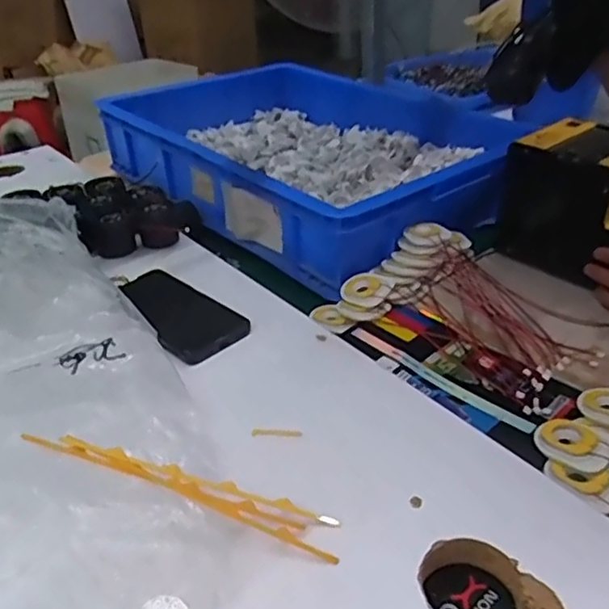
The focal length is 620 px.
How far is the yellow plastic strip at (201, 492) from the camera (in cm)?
40.4
